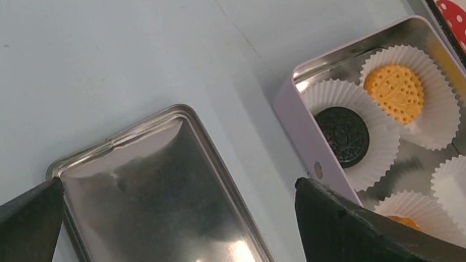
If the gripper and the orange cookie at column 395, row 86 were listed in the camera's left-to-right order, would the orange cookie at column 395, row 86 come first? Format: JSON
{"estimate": "no"}
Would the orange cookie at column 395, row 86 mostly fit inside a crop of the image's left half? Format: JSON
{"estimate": "no"}
